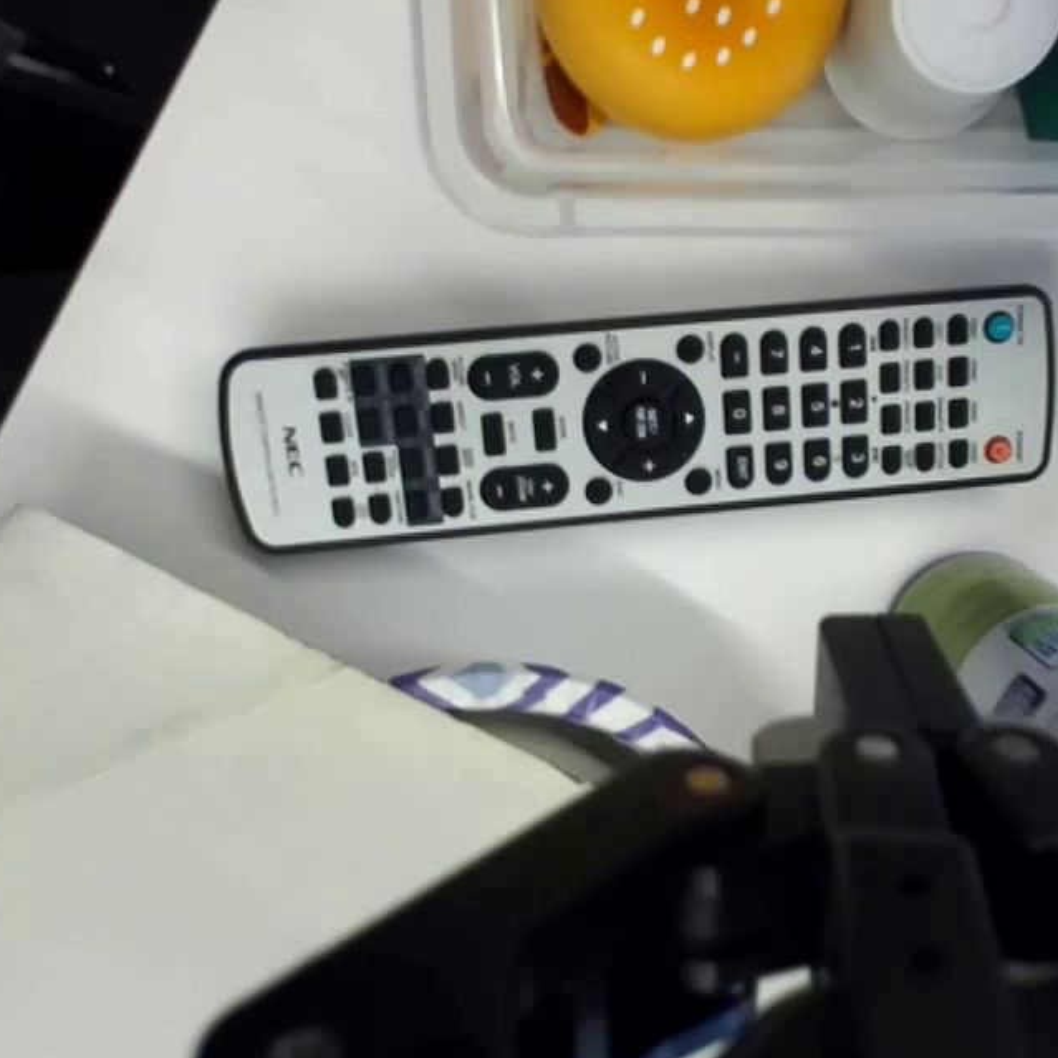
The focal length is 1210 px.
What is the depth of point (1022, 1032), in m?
0.08
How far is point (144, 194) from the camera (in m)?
0.29
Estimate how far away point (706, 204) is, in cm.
31.0
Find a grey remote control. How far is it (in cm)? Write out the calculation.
Location: (591, 421)
Edge pixels: (223, 454), (1051, 381)
Span in pixels = √((1051 − 223)² + (454 − 381)²) = 831 px
True span ≈ 21.4 cm
Distance from the camera = focal length × true span / span in pixels = 1210 × 21.4 / 831 = 31.2 cm
